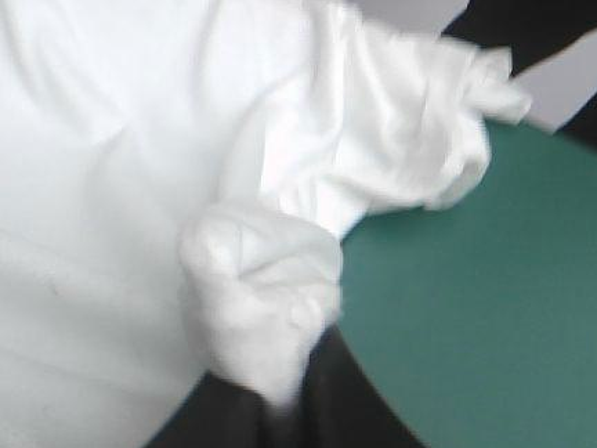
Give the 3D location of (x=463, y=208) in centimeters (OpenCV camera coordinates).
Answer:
(9.2, -0.9, 38.6)

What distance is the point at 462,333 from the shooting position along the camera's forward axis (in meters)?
0.36

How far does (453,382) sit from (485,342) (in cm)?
2.8

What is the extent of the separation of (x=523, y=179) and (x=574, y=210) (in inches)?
1.27

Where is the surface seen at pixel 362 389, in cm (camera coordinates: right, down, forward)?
(0.9, 2.2, 9.4)

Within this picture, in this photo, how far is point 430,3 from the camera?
1429 mm

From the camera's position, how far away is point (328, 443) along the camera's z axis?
0.269 ft

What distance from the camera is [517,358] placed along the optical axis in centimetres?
35.6

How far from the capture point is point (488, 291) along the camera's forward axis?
369 mm

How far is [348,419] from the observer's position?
87mm

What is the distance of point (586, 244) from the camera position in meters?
0.39

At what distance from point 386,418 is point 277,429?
0.75 inches

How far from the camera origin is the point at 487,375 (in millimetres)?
351

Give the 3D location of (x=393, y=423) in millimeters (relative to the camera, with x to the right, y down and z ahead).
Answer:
(12, 25, 88)

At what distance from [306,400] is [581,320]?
12.18 inches

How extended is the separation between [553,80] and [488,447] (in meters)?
1.08

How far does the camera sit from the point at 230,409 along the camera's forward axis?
0.289ft
